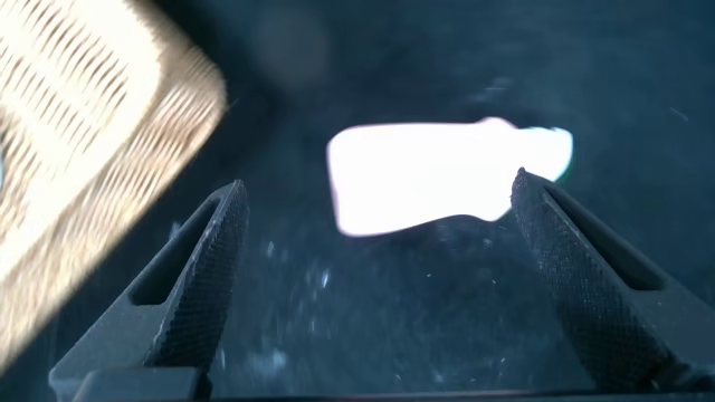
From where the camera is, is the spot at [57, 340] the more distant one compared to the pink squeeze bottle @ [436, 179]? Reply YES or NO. YES
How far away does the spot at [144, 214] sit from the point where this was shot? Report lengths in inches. approximately 8.3 inches
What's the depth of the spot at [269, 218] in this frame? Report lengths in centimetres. approximately 20.8 centimetres
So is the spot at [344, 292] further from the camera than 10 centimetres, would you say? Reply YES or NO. YES
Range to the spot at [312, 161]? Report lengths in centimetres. approximately 20.5 centimetres
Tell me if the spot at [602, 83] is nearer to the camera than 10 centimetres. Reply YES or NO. NO
